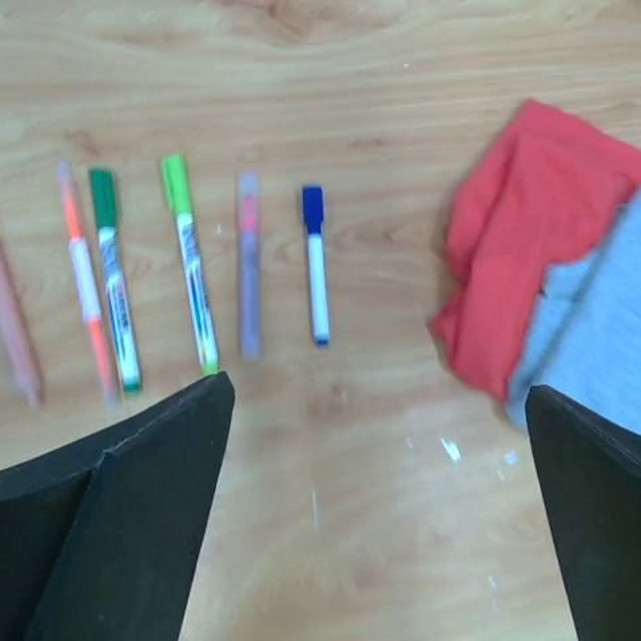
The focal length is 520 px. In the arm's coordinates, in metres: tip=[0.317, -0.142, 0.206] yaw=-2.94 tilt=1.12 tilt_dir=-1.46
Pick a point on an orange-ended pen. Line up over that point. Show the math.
Orange-ended pen: at (79, 247)
Going straight down, the gripper lands at: (322, 422)
Error right in the image ≈ -0.151 m
Error up in the image ≈ 0.095 m
Image right, in the arm's axes = (cos(yaw), sin(yaw)) = (cos(-2.94), sin(-2.94)) = (-0.980, -0.200)
Image up, in the arm's axes = (-sin(yaw), cos(yaw)) = (0.200, -0.980)
Move = error right × image right + error up × image up = -0.151 × (-0.980, -0.200) + 0.095 × (0.200, -0.980) = (0.167, -0.063) m
Target = tip + move = (0.317, -0.142) + (0.167, -0.063) = (0.484, -0.205) m
Length of the move = √(0.167² + (-0.063)²) = 0.178 m
Lined up before moving (within 0.02 m)? 0.178 ≥ 0.02, so no
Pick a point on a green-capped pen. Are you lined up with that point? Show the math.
Green-capped pen: at (102, 180)
Going straight down, the gripper lands at: (322, 422)
Error right in the image ≈ -0.143 m
Error up in the image ≈ 0.137 m
Image right, in the arm's axes = (cos(yaw), sin(yaw)) = (cos(-2.94), sin(-2.94)) = (-0.980, -0.200)
Image up, in the arm's axes = (-sin(yaw), cos(yaw)) = (0.200, -0.980)
Move = error right × image right + error up × image up = -0.143 × (-0.980, -0.200) + 0.137 × (0.200, -0.980) = (0.168, -0.106) m
Target = tip + move = (0.317, -0.142) + (0.168, -0.106) = (0.485, -0.248) m
Length of the move = √(0.168² + (-0.106)²) = 0.199 m
Lined up (within 0.02 m)? 0.199 ≥ 0.02, so no
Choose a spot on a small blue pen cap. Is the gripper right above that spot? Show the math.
Small blue pen cap: at (313, 192)
Going straight down, the gripper lands at: (322, 422)
Error right in the image ≈ -0.015 m
Error up in the image ≈ 0.145 m
Image right, in the arm's axes = (cos(yaw), sin(yaw)) = (cos(-2.94), sin(-2.94)) = (-0.980, -0.200)
Image up, in the arm's axes = (-sin(yaw), cos(yaw)) = (0.200, -0.980)
Move = error right × image right + error up × image up = -0.015 × (-0.980, -0.200) + 0.145 × (0.200, -0.980) = (0.044, -0.139) m
Target = tip + move = (0.317, -0.142) + (0.044, -0.139) = (0.361, -0.281) m
Length of the move = √(0.044² + (-0.139)²) = 0.146 m
Lined up (within 0.02 m)? 0.146 ≥ 0.02, so no
